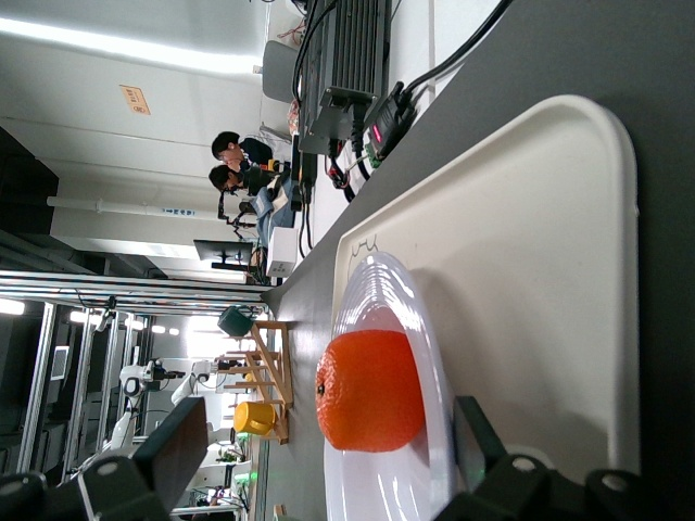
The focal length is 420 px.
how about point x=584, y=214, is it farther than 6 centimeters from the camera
Yes.
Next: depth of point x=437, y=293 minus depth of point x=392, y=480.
-3.8 centimeters.
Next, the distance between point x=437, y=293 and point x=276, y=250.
89.2 centimeters.
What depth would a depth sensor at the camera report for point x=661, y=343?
11.1 centimeters.
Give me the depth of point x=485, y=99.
21.0 centimeters.
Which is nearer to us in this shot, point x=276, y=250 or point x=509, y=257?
Point x=509, y=257.
